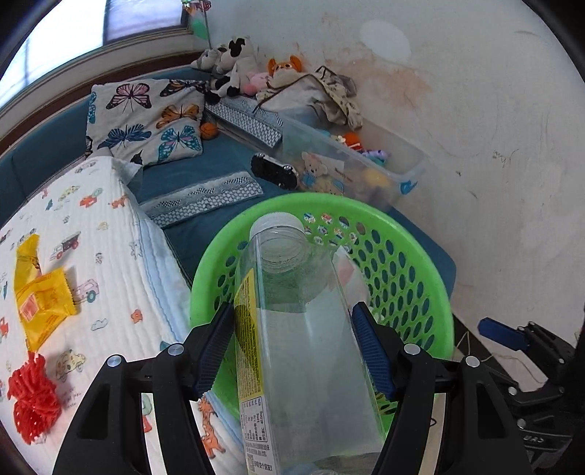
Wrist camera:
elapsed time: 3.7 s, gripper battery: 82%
### How far are the white printed quilt at <109, 255> and the green basket at <420, 255> from each other? Tell me briefly.
~35.3 centimetres

### The spot at <445, 212> closer than 30 centimetres to the lens?
No.

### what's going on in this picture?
a black gripper is holding a clear bottle with a white cap over a round green basket, next to a bed with a white printed cover and a butterfly pillow.

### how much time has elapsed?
3.7 s

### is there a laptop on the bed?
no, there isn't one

### Compute the depth of the spot at <160, 310> in camera coordinates. Tell me briefly.
16.0 centimetres or so.

### Is the green basket at <420, 255> nearer than 10 centimetres to the camera or not?
No.

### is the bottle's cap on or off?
the white cap is on the bottle.

